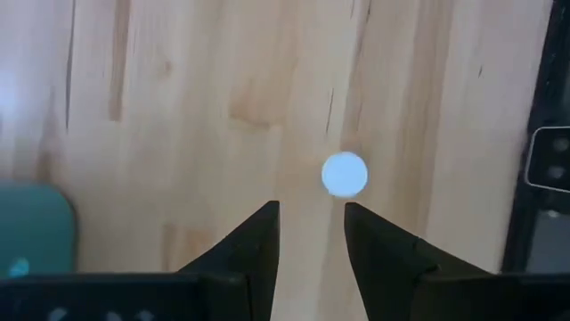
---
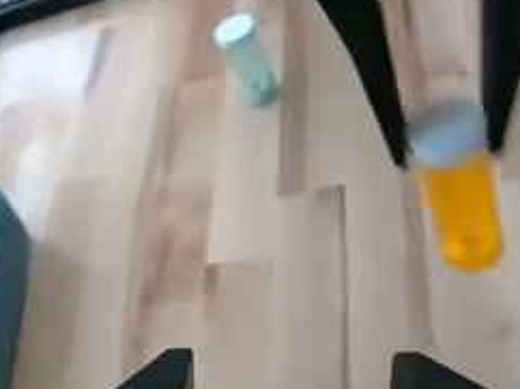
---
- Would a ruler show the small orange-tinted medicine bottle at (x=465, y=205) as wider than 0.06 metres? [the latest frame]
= no
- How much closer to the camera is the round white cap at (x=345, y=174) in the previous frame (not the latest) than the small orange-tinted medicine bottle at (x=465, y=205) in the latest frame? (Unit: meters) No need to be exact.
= 0.07
